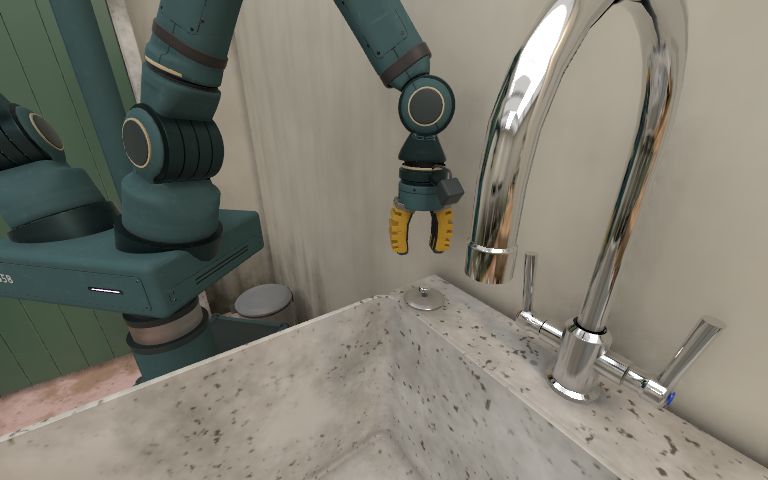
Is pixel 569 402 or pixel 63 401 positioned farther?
pixel 63 401

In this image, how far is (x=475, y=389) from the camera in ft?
1.229

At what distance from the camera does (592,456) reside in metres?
0.267

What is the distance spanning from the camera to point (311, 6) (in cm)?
75.6

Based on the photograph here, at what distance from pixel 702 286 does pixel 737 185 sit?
92 mm

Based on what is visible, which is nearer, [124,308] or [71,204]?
[124,308]

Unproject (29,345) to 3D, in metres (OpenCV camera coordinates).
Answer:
(-1.564, 0.465, 1.304)

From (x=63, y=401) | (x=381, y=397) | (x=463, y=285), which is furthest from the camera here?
(x=63, y=401)

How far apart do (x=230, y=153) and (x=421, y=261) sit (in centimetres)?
143.6

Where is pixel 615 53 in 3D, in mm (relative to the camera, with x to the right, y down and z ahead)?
(223, -179, 284)

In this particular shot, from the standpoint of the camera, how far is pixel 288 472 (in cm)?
49.1

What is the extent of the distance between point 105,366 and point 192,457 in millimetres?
1599

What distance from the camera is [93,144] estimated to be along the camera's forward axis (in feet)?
3.997

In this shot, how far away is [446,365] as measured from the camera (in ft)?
1.358

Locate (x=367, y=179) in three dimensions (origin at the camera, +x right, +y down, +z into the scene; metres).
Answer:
(-0.040, -0.146, 0.715)

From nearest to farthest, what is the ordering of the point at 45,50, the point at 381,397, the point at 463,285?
the point at 463,285, the point at 381,397, the point at 45,50

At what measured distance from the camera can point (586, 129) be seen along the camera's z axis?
318mm

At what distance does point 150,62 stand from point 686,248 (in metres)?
0.653

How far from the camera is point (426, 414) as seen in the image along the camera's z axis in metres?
0.475

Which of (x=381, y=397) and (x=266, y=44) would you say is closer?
(x=381, y=397)

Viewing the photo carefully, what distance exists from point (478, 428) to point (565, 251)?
0.251 m

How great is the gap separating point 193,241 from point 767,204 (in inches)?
27.59

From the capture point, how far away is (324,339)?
46.1cm
